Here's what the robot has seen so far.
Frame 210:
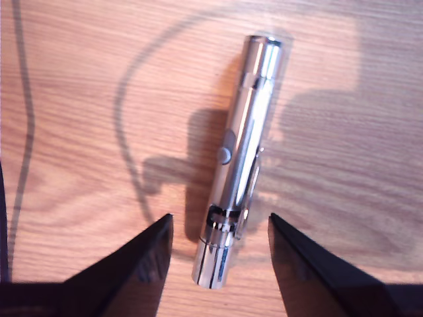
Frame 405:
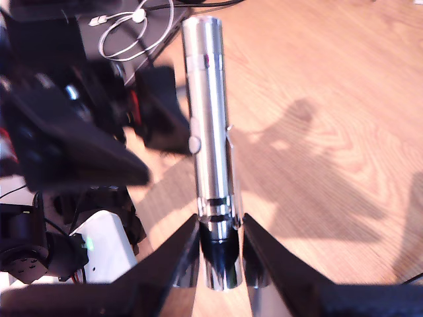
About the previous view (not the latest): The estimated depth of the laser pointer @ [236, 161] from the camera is 126 millimeters.
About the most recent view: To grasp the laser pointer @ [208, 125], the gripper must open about 15 millimeters.
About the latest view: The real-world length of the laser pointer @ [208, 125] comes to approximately 106 millimeters.
